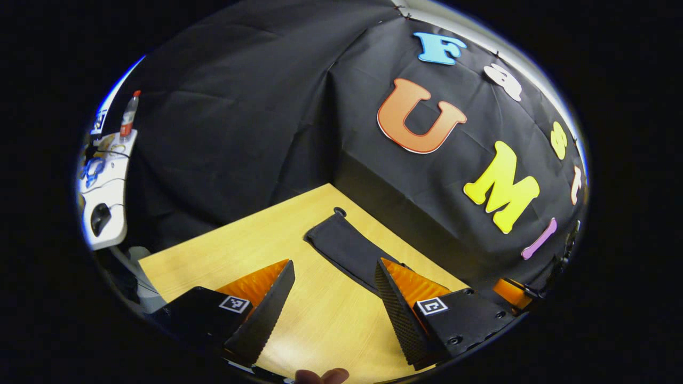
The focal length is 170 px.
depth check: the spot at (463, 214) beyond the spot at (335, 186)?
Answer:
no
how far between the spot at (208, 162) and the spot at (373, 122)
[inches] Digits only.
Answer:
25.5
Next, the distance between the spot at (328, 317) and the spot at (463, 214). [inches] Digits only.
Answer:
23.0
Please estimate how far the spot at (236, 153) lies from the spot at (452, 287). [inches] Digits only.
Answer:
43.7
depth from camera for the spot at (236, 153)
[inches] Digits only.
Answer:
21.8
